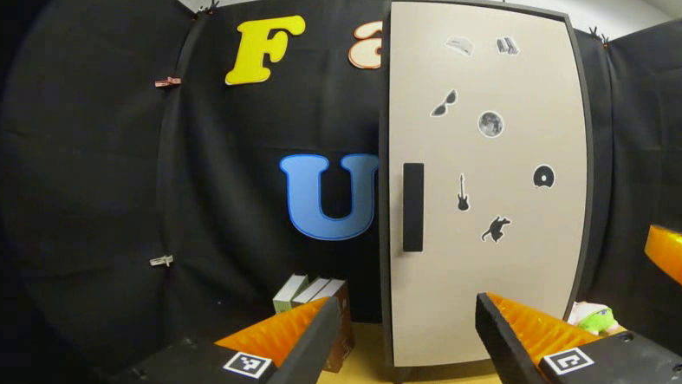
Compare the depth of the black handle and the surface at (226, 9); which is closer to the camera?
Answer: The black handle
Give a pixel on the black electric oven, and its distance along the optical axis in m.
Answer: I don't see a black electric oven.
Is the surface at (545, 348) nearer the camera than the surface at (496, 23) is? (yes/no)
Answer: Yes
